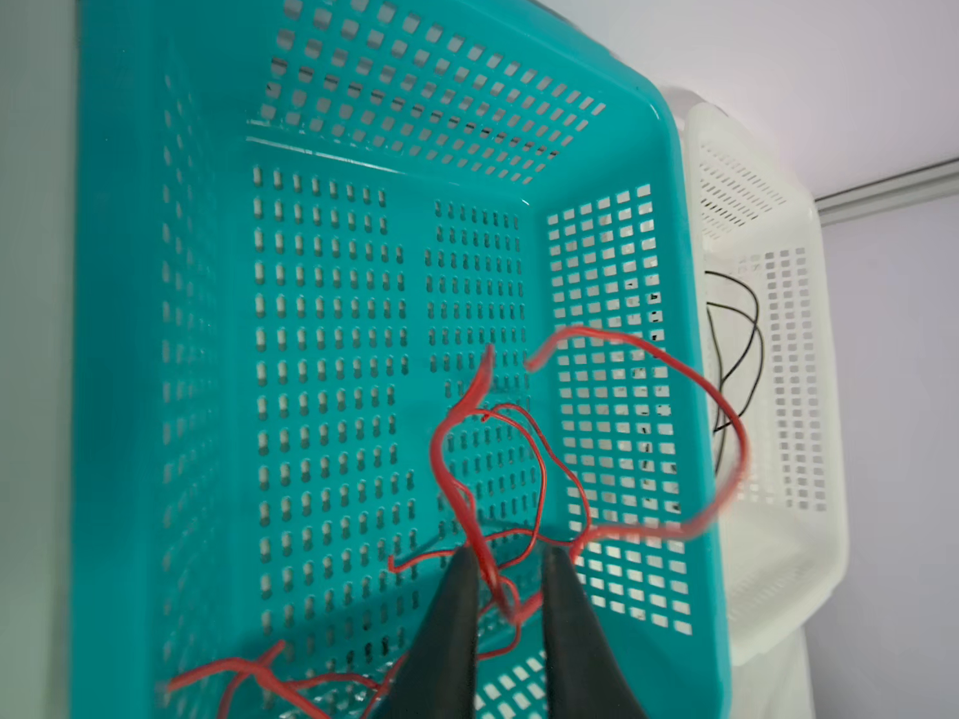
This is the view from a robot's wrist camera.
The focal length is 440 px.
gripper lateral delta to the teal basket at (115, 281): 9.2 centimetres left
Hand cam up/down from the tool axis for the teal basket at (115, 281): up
